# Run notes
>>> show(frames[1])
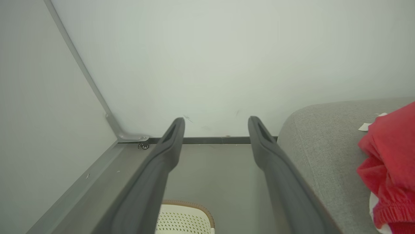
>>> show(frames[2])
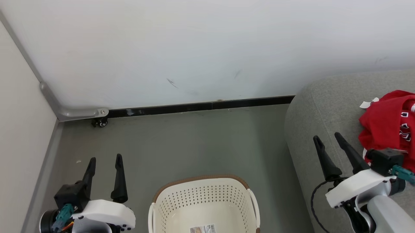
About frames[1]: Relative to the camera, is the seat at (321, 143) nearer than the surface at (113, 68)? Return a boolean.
True
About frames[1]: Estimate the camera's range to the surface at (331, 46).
53.3 cm.
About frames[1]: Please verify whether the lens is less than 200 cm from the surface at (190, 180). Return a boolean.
True
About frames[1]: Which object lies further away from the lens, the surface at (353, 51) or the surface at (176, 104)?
The surface at (176, 104).
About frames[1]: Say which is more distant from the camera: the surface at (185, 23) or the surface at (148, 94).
The surface at (148, 94).
